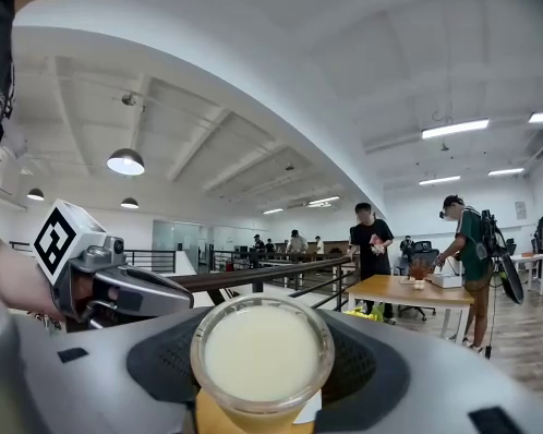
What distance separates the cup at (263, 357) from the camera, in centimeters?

6.0 cm

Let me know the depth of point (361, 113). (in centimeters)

268.4 cm

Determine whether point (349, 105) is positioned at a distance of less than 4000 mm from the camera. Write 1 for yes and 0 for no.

1

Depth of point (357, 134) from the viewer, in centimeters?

324.0 cm

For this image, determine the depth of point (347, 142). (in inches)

107.0 in

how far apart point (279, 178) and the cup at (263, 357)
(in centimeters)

533.2 cm

